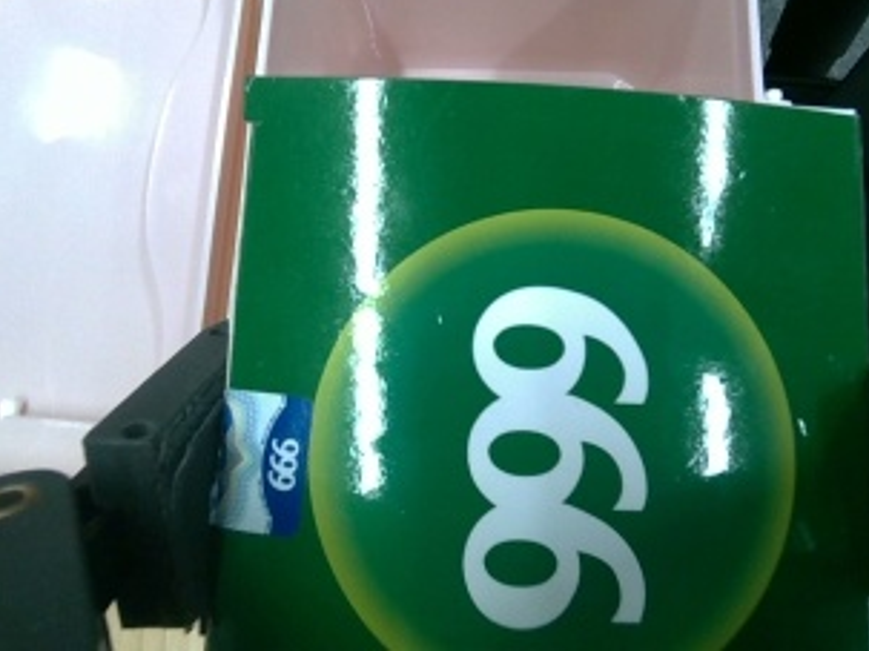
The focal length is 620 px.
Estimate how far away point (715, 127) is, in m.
0.077
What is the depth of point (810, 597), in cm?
7.3
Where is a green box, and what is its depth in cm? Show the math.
Pixel: (552, 299)
Edges: (235, 362), (865, 365)
Span in pixels = √((865 - 235)² + (365 - 362)²) = 630 px
Physical span ≈ 7.7 cm
Depth = focal length × physical span / span in pixels = 620 × 7.7 / 630 = 7.6 cm
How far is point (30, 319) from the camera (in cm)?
20.9
